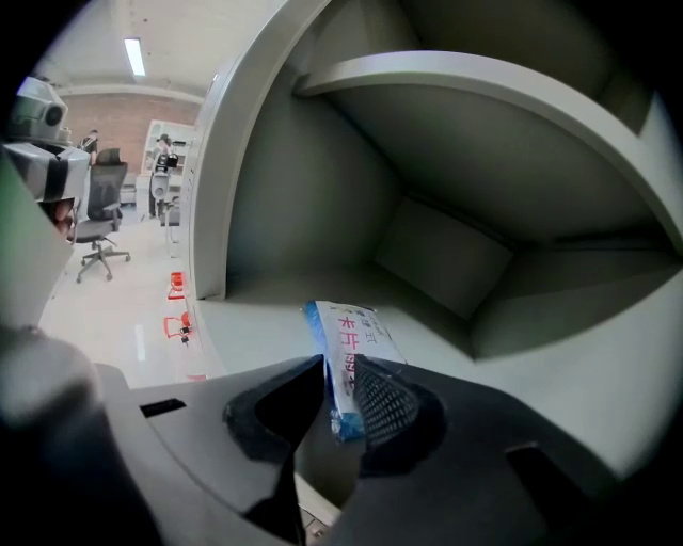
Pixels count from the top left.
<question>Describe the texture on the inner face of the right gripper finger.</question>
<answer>a grid of small raised dots</answer>
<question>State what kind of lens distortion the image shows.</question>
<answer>strong fisheye distortion with dark corners</answer>
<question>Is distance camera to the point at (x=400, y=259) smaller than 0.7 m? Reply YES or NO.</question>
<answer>YES</answer>
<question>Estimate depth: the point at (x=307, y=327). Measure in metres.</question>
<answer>0.146 m</answer>
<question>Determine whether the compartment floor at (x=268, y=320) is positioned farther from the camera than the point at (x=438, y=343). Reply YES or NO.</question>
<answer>NO</answer>
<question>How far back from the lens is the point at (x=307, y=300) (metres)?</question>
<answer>0.182 m</answer>
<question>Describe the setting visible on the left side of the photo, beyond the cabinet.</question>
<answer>It is an indoor workspace with a pale floor, an office chair and equipment.</answer>
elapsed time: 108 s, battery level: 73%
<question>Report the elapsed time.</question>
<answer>108 s</answer>
